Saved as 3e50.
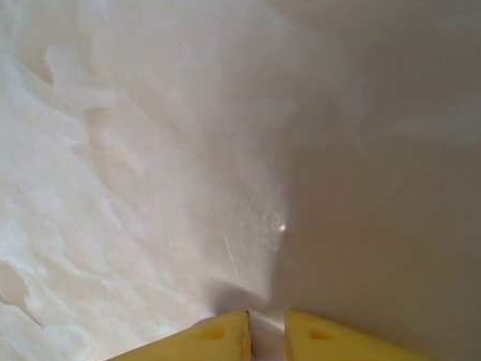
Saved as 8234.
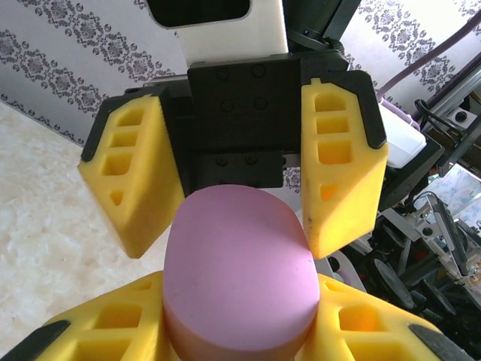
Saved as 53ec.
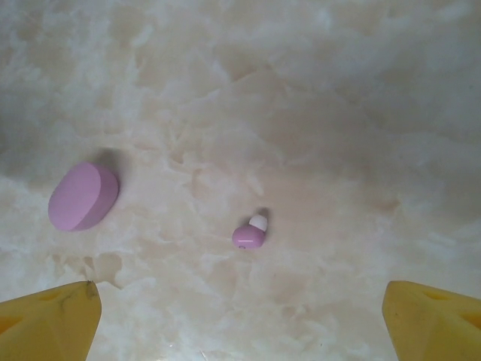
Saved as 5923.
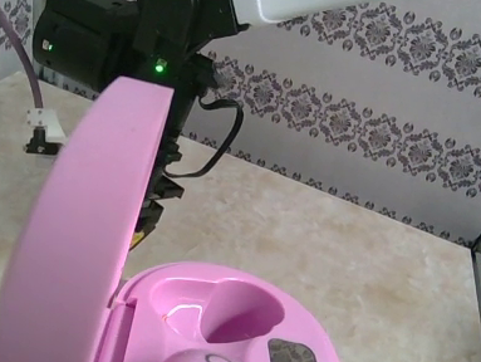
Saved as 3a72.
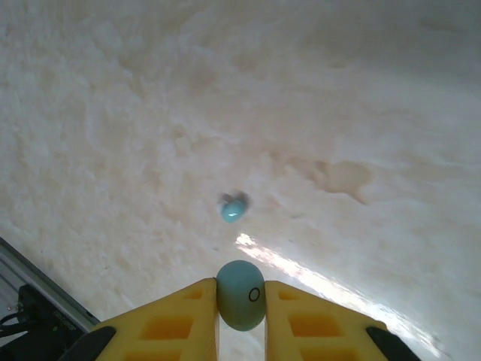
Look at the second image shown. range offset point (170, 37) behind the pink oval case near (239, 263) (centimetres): 53.9
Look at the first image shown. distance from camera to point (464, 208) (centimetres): 6.3
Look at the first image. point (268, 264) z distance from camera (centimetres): 9.1
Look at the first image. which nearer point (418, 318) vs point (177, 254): point (418, 318)
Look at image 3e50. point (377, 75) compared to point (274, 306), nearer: point (377, 75)
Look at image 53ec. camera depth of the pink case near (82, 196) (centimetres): 22.9
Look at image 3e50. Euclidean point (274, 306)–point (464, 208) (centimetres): 4.8
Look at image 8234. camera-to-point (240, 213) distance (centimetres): 8.8
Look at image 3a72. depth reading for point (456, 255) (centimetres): 18.3
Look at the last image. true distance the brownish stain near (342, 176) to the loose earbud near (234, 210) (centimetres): 8.7
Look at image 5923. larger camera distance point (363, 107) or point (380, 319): point (363, 107)
